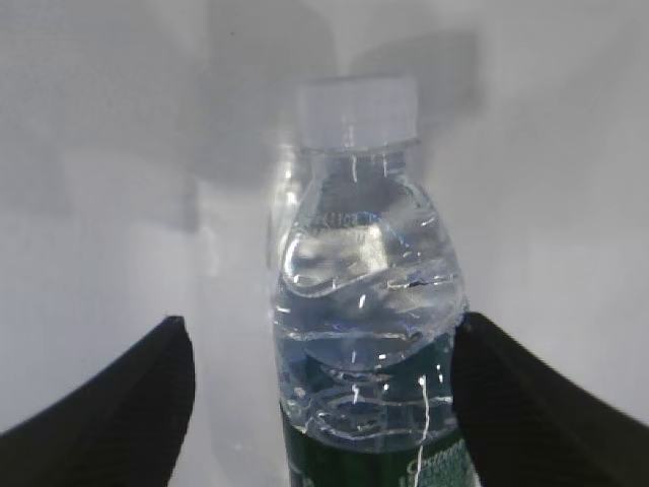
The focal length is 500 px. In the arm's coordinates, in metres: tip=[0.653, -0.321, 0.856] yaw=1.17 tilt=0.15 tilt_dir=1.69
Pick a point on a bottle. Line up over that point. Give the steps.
Bottle: pixel (365, 275)
Going straight down, the gripper lands at: (313, 298)
Error right in the image ≈ 0.013 m
Error up in the image ≈ 0.007 m
Image right, in the arm's axes = (cos(yaw), sin(yaw)) = (cos(1.17), sin(1.17)) = (0.390, 0.921)
Image up, in the arm's axes = (-sin(yaw), cos(yaw)) = (-0.921, 0.390)
Move = error right * image right + error up * image up = 0.013 * (0.390, 0.921) + 0.007 * (-0.921, 0.390) = (-0.001, 0.015) m
Target = tip + move = (0.653, -0.321) + (-0.001, 0.015) = (0.652, -0.306) m
Distance to move = sqrt((-0.001)^2 + 0.015^2) = 0.015 m
Lined up before the move (within 0.02 m)? 0.015 < 0.02, so yes
